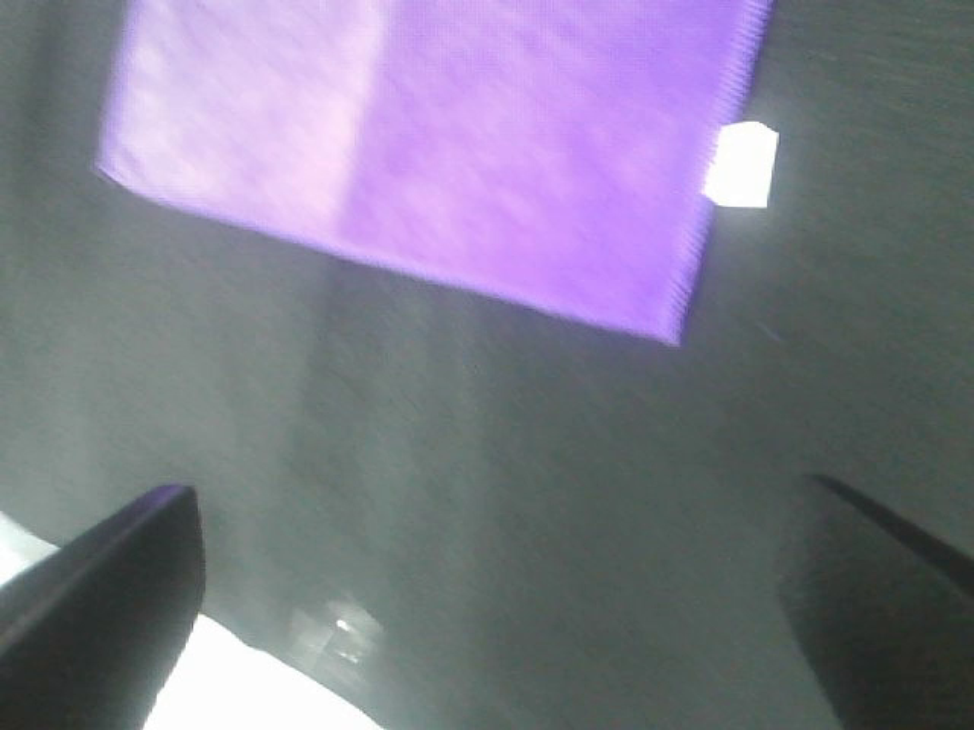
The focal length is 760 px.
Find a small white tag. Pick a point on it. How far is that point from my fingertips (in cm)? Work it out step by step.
Where the fingertips would meet: at (488, 536), depth ≈ 12.0 cm
Small white tag: at (738, 175), depth ≈ 25.3 cm
Ahead = object depth - fingertip depth = 25.3 - 12.0 = 13.3 cm
Right of the fingertips ≈ 8.3 cm
Down from the fingertips ≈ -8.5 cm
Distance = √(ahead² + right² + down²) = √(13.3² + 8.3² + (-8.5)²) = 17.8 cm
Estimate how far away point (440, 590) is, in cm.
31.8
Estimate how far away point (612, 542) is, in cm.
27.9
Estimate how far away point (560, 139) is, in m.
0.285
